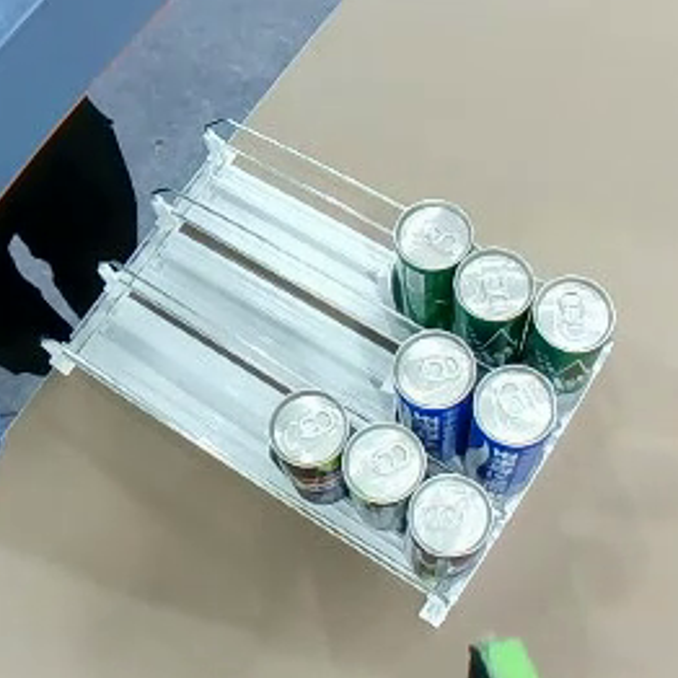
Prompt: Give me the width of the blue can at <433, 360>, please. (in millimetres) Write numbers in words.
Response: forty-four millimetres

